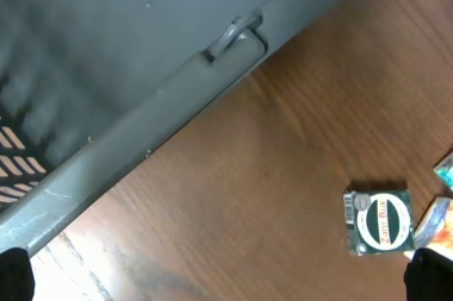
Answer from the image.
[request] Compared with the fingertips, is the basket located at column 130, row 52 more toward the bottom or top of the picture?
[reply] Top.
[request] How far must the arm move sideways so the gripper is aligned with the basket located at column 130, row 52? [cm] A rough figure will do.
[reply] Left by 8 cm.
